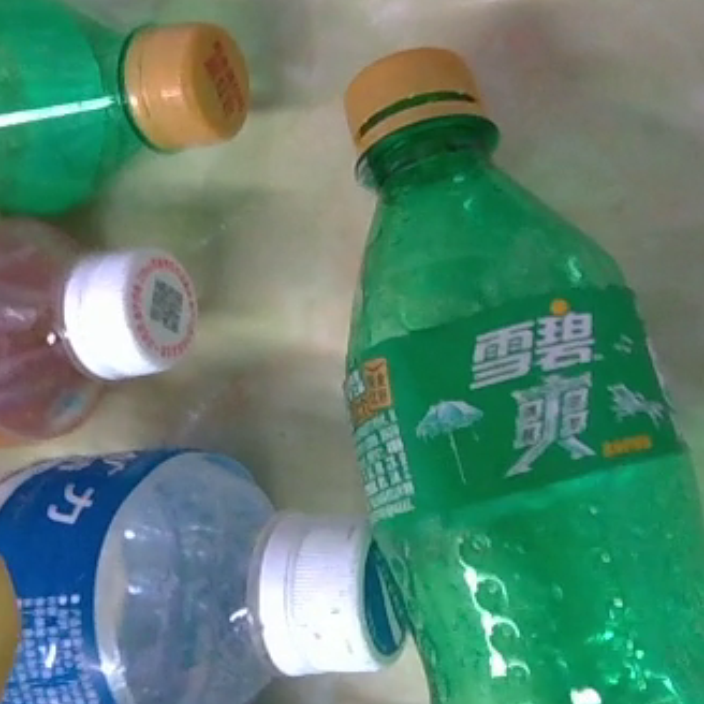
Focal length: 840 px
<question>Does dragging the green bottle at (x=548, y=492) leftward take it away from the middle of the image?</question>
<answer>no</answer>
<question>A gripper heading camera-right to come level with the blue-labelled bottle at (x=129, y=602) halts here. Which error is this, overshot or stopped short?</question>
<answer>overshot</answer>
<question>Should an alarm that triggers when the blue-labelled bottle at (x=129, y=602) is left of the gripper in the camera view stay silent?</question>
<answer>no</answer>
<question>If a banner gradually covered the image from the bottom up, which of the green bottle at (x=548, y=492) or the blue-labelled bottle at (x=129, y=602) would be hidden first?</question>
<answer>the blue-labelled bottle</answer>
